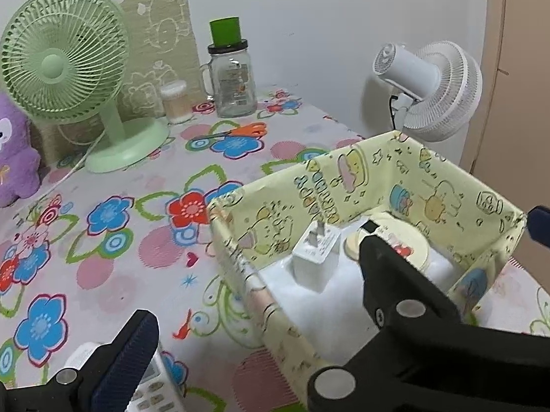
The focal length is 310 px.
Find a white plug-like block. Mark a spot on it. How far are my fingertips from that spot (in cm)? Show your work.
Where the fingertips would meet: pixel (269, 309), depth ≈ 13.1 cm
White plug-like block: pixel (315, 255), depth ≈ 22.5 cm
Forward = object depth - fingertip depth = 22.5 - 13.1 = 9.4 cm
Right of the fingertips ≈ 3.4 cm
Down from the fingertips ≈ -1.5 cm
Straight-line distance = sqrt(forward^2 + right^2 + down^2) = sqrt(9.4^2 + 3.4^2 + (-1.5)^2) = 10.1 cm
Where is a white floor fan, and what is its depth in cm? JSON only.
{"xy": [436, 83], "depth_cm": 60.1}
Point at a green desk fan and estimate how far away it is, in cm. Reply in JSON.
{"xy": [64, 47], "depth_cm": 27.0}
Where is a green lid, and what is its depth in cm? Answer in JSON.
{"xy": [224, 29], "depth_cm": 42.6}
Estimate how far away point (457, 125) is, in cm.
59.2
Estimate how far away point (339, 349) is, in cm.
21.4
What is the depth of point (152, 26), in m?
0.471
